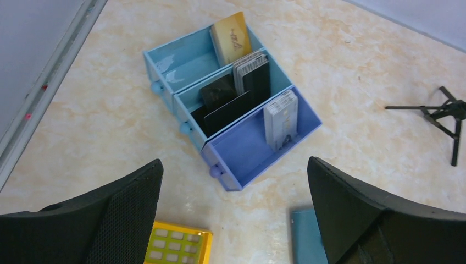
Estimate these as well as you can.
(1) To grab the holder at (176,245), do I steer left or right?
Solution: I'd say left.
(2) What forward distance along the tool axis separates the fingertips from the holder at (176,245)?
Solution: Roughly 0.009 meters.
